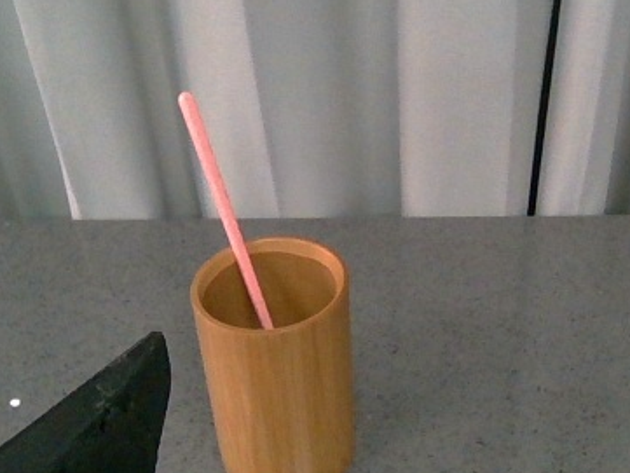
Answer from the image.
depth from camera for the spot at column 393, row 309
(A) 540 millimetres (B) 967 millimetres
A
What is the distance between the camera and the spot at column 252, row 58?
(A) 292 millimetres (B) 565 millimetres
B
For this image, determine the depth of the spot at column 393, row 295.
(A) 955 millimetres (B) 187 millimetres (C) 322 millimetres (D) 555 millimetres
D
Camera distance of the spot at column 353, row 114?
(A) 1128 millimetres (B) 628 millimetres
B
